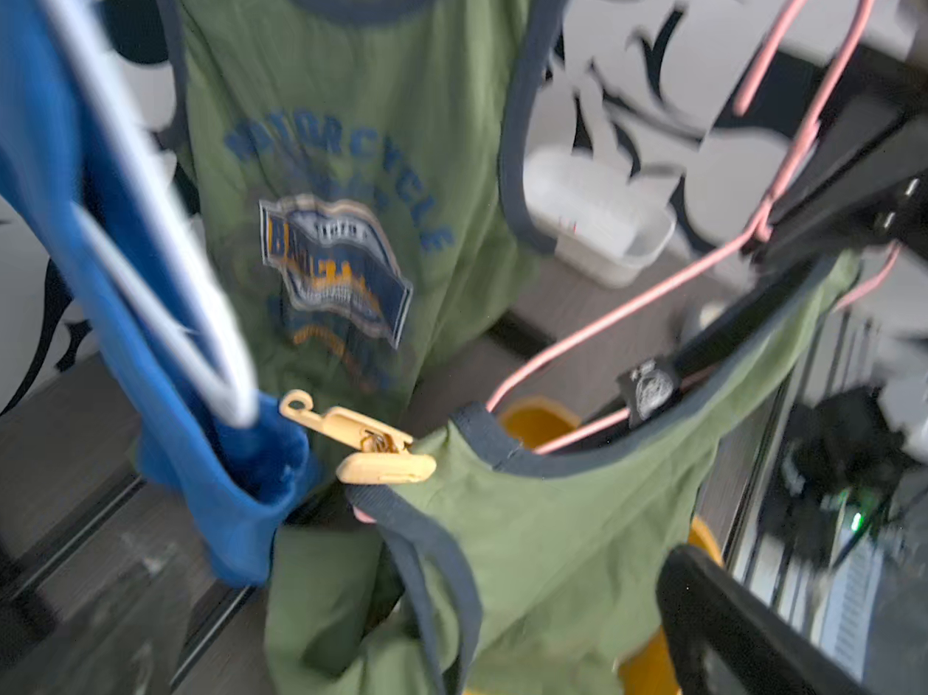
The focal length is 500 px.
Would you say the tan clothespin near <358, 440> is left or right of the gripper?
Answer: I'd say left.
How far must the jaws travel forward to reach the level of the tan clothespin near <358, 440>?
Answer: About 11.6 cm, forward only.
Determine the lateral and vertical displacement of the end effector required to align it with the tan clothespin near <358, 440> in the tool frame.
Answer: The gripper should go 2.6 cm to the left and 7.3 cm down.
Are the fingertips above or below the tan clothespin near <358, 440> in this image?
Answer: The fingertips appear below the tan clothespin near <358, 440> in the image.
